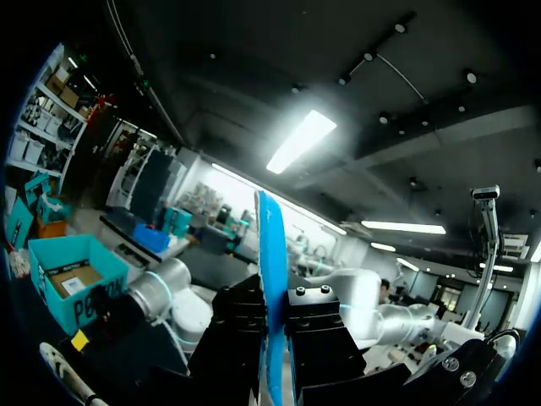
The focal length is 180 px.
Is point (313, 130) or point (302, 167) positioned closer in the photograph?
point (313, 130)

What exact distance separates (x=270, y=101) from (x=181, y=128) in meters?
2.871

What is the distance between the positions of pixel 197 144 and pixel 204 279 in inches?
188.60

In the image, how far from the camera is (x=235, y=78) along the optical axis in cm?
237.4

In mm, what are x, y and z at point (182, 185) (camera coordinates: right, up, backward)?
(-2766, 659, -4797)

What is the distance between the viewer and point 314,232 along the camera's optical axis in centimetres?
538.3

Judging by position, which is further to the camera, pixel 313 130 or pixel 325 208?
pixel 325 208

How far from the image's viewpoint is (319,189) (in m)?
4.877

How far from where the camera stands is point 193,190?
492.0cm

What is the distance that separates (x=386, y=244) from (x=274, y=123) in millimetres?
5254

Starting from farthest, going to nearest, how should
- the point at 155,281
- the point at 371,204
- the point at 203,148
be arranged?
the point at 203,148 → the point at 371,204 → the point at 155,281

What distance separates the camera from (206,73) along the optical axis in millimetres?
2411

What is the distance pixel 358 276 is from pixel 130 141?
210.75 inches

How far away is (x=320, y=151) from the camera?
328.6 cm

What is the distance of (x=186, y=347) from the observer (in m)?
0.294

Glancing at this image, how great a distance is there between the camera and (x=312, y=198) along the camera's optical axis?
5.240 meters

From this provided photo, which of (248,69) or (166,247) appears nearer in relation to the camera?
(166,247)

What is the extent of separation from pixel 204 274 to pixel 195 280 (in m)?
0.183

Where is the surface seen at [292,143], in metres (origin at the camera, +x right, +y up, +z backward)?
(0.272, 0.980, -2.595)

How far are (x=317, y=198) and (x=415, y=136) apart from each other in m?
3.866

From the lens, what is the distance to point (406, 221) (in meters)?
3.609

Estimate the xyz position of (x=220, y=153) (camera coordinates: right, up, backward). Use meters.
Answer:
(-1.633, 1.617, -4.991)

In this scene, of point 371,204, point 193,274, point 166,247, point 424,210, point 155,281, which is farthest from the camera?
point 371,204
